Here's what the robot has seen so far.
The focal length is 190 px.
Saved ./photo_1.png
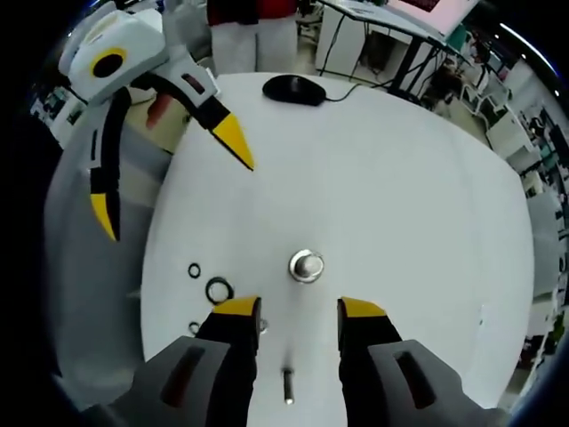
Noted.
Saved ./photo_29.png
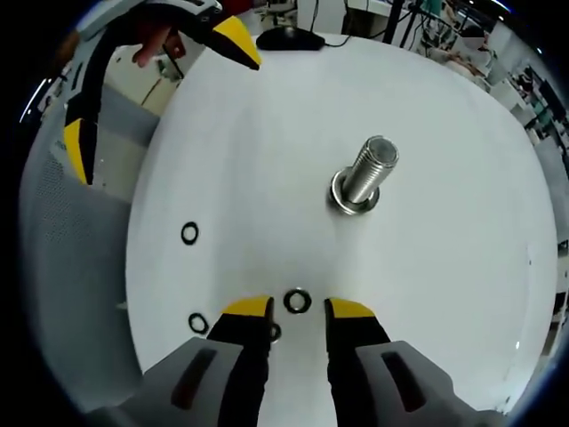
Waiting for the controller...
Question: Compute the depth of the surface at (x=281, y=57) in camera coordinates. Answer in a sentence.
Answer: In this image, the depth of the surface at (x=281, y=57) is roughly 0.207 m.

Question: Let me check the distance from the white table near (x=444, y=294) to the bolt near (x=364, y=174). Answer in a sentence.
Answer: The white table near (x=444, y=294) and the bolt near (x=364, y=174) sit about 0.137 m from each other.

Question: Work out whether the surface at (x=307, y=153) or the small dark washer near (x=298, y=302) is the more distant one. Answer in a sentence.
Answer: Of the surface at (x=307, y=153) and the small dark washer near (x=298, y=302), the camera is farther from the surface at (x=307, y=153).

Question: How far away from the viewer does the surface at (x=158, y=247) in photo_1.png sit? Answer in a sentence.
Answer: The estimated depth of the surface at (x=158, y=247) in photo_1.png from the camera is 0.207 m.

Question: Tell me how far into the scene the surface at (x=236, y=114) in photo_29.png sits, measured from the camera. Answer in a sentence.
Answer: In camera coordinates, the surface at (x=236, y=114) in photo_29.png has a depth of 0.173 m.

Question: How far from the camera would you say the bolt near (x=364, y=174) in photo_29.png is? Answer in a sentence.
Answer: From where the picture was taken, the bolt near (x=364, y=174) in photo_29.png is about 0.093 m away.

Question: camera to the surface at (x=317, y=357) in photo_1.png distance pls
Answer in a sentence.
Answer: Looking through the camera, the surface at (x=317, y=357) in photo_1.png is about 0.175 m away.

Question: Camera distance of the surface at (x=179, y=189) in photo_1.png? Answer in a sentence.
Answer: From where the picture was taken, the surface at (x=179, y=189) in photo_1.png is about 0.232 m away.

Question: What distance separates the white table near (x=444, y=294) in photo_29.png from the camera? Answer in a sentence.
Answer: Looking through the camera, the white table near (x=444, y=294) in photo_29.png is about 0.116 m away.

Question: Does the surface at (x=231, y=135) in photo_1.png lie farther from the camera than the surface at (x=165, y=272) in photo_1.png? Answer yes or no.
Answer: no

